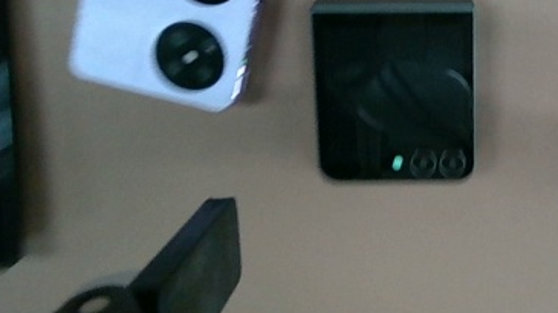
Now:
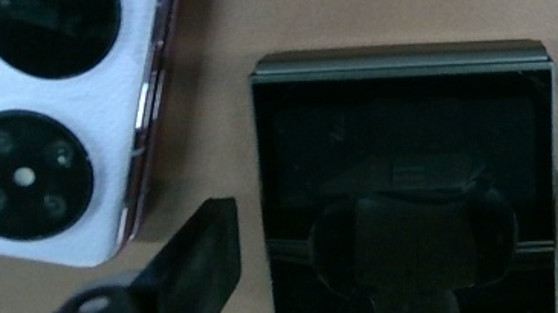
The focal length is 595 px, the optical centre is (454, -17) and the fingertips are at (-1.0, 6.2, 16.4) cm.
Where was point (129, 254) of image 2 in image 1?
[235, 109]
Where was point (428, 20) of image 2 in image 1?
out of view
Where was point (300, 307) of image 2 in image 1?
[333, 138]
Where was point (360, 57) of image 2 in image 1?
[371, 2]
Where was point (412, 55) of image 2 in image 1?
[400, 2]
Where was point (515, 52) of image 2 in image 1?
[456, 2]
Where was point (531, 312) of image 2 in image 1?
[460, 147]
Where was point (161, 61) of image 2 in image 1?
out of view
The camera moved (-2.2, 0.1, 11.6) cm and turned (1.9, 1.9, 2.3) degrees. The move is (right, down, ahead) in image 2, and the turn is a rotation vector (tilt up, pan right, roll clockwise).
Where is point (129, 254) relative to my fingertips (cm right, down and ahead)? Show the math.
In image 1: (235, 109)
Lens distortion: small
Without the rotation = (235, 109) rotated by (-1.9, -1.9, -2.3) degrees = (216, 141)
Disparity in y = 141 - 254 = -113 px
Pixels from centre = 141 - (-17) = 158 px
Depth = (focal length * move down - pixels from centre * move ahead) / disparity = (595 * 0.1 - 158 * 11.6) / (-113) = (59.5 - 1832.8) / (-113) = -1773.3 / (-113) = 15.7 cm
Right of the camera = (x - centre x) * depth / focal length = (129 - 454) * 15.7 / 595 = -8.6 cm
Down from the camera = (y - centre y) * depth / focal length = (254 - (-17)) * 15.7 / 595 = 7.2 cm
From the fingertips = (right, down, depth) - fingertips = (-8.6, 7.2, 15.7) - (-1.0, 6.2, 16.4) = (-7.6, 1.0, -0.7) cm
Between the fingers? no
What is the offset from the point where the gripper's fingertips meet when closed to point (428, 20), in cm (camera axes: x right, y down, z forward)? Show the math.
In image 1: out of view, so can't triangulate
Depth ~ 15.2 cm
Right of the camera = (x - centre x) * depth / focal length = (428 - 454) * 15.2 / 595 = -0.7 cm
Down from the camera = (y - centre y) * depth / focal length = (20 - (-17)) * 15.2 / 595 = 0.9 cm
From the fingertips = (right, down, depth) - fingertips = (-0.7, 0.9, 15.2) - (-1.0, 6.2, 16.4) = (0.3, -5.3, -1.2) cm
Between the fingers? no
